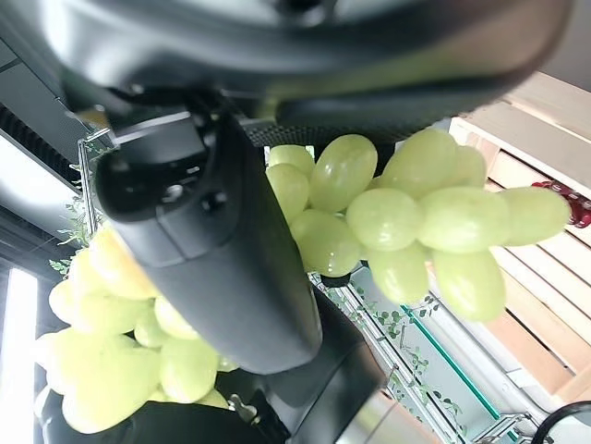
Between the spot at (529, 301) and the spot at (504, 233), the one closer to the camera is the spot at (504, 233).
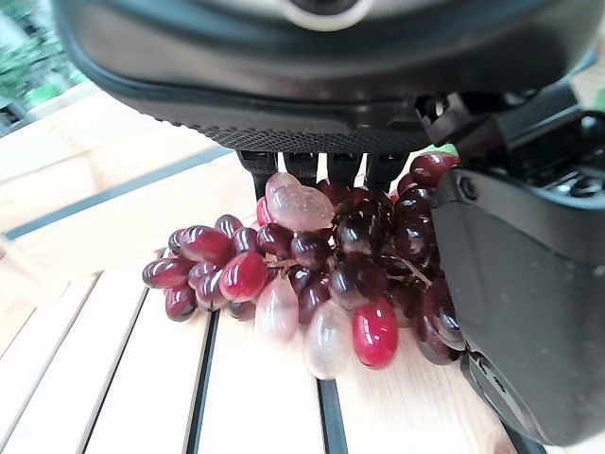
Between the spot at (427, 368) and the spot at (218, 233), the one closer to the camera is the spot at (427, 368).
